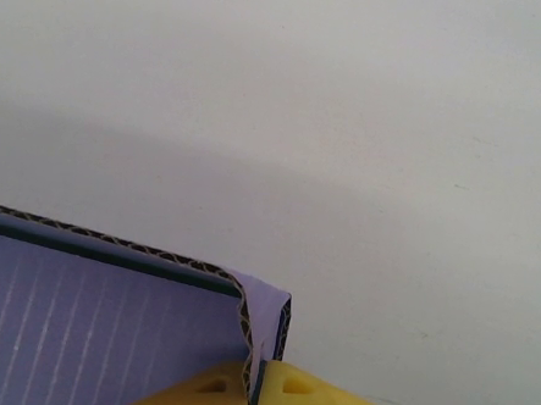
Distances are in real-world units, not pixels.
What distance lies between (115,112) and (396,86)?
0.153m

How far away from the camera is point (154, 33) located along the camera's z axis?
0.262 m

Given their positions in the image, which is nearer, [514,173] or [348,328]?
[348,328]

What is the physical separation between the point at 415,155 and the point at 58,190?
0.589 ft

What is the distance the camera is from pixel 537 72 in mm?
291

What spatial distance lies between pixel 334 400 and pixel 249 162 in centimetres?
17.2

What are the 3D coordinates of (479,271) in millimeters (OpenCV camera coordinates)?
(101, 33, 232)

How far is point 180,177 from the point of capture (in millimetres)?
229

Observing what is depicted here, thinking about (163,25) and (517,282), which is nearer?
(517,282)

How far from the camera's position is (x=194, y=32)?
0.266m

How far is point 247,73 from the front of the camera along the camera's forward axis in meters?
0.259

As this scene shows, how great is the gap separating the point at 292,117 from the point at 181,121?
0.058 metres

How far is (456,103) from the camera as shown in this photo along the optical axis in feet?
0.893

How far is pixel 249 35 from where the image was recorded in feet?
0.887

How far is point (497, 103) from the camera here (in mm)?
276

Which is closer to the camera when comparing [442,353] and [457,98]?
[442,353]

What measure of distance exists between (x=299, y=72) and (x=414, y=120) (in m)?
0.068

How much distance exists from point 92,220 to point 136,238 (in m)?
0.022

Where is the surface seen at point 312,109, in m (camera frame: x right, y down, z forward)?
(0.022, -0.050, 0.256)

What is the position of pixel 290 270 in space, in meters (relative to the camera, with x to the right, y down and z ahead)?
(0.009, 0.031, 0.218)

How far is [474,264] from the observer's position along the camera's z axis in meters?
0.233
